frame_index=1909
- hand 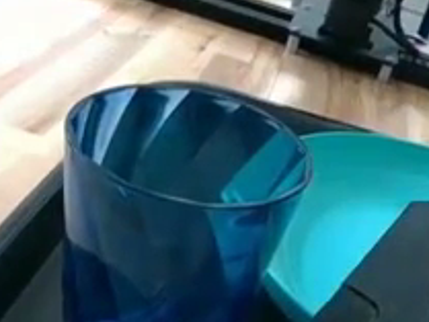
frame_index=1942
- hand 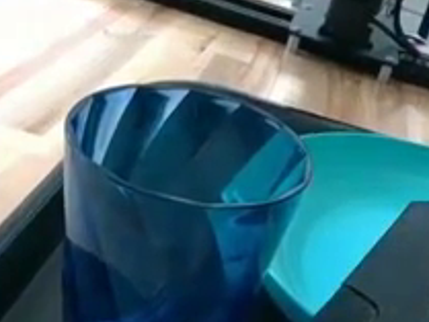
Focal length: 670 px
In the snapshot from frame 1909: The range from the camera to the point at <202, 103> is 29.8 cm.
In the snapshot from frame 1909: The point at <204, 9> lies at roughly 76.7 cm from the camera.
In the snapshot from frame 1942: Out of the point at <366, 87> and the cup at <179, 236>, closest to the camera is the cup at <179, 236>.
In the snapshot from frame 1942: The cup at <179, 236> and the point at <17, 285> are 14.2 cm apart.
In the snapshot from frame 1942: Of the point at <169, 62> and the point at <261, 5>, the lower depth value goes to the point at <169, 62>.
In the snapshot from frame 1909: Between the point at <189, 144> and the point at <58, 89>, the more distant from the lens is the point at <58, 89>.
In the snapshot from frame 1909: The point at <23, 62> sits 56.7 cm from the camera.
